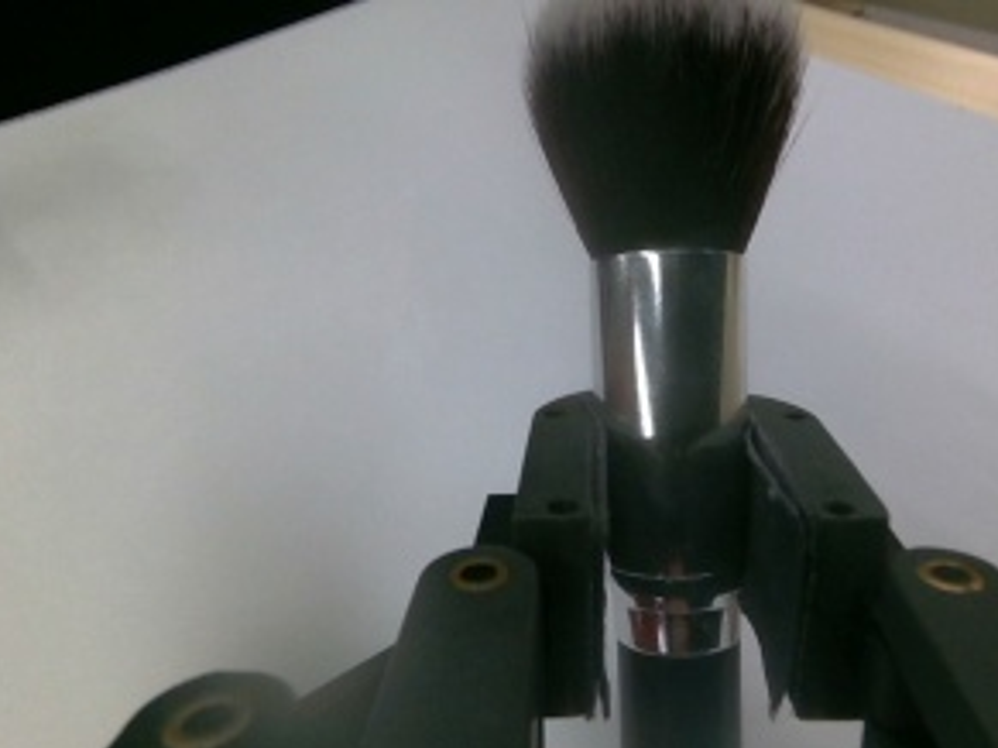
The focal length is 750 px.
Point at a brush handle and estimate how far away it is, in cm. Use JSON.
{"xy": [677, 691], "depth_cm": 8.2}
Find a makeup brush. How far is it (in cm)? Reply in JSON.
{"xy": [660, 77], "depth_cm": 7.3}
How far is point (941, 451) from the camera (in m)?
0.207
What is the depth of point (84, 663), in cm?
18.9
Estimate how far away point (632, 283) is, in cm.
7.5
